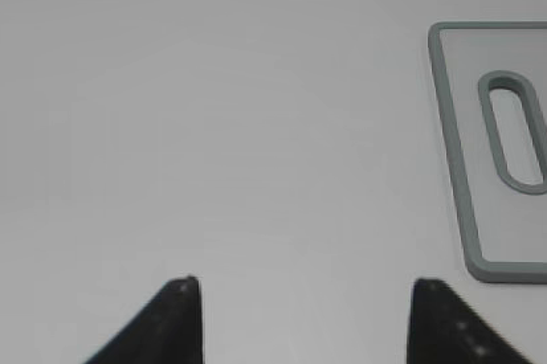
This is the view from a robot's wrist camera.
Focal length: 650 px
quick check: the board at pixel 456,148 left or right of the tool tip right
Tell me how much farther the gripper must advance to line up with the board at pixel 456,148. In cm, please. 30.8cm more.
